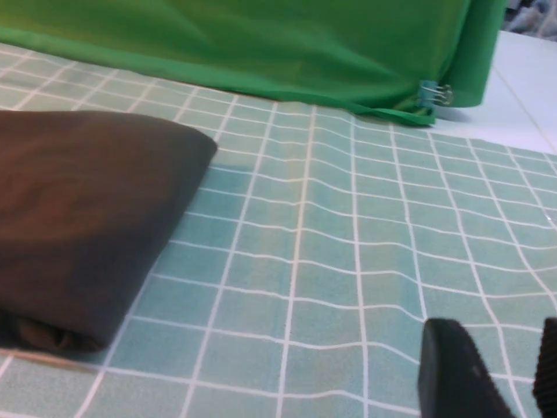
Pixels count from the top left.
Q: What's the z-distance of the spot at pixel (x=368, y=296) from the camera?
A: The image puts the spot at pixel (x=368, y=296) at a depth of 353 mm.
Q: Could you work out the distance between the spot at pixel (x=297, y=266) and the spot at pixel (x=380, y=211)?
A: The distance of the spot at pixel (x=297, y=266) from the spot at pixel (x=380, y=211) is about 112 mm.
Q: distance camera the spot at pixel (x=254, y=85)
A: In this image, the depth of the spot at pixel (x=254, y=85) is roughly 638 mm.
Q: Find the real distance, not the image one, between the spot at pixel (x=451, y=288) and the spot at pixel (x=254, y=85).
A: As the crow flies, the spot at pixel (x=451, y=288) to the spot at pixel (x=254, y=85) is 371 mm.
